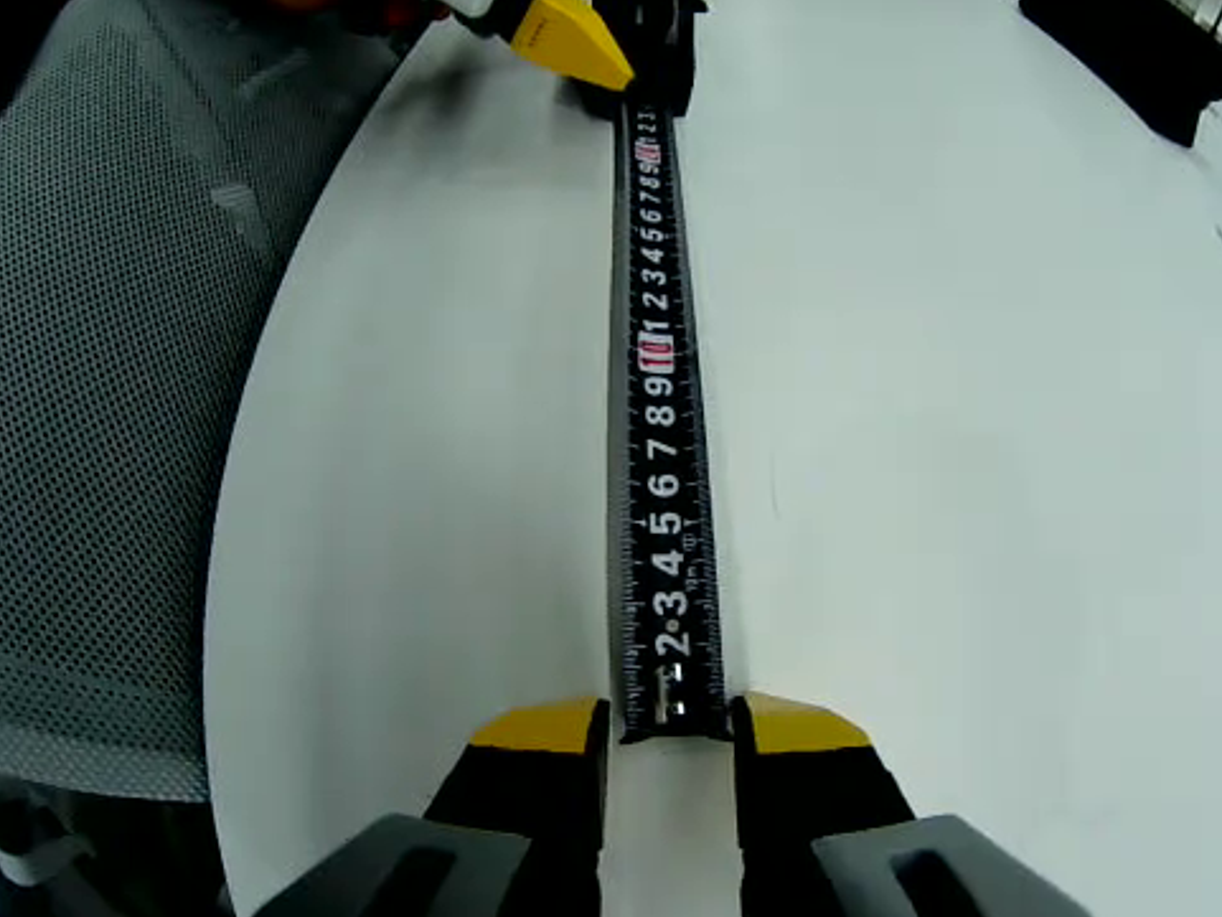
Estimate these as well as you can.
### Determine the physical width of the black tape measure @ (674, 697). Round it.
~1 inch.

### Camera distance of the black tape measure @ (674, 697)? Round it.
~4 inches.

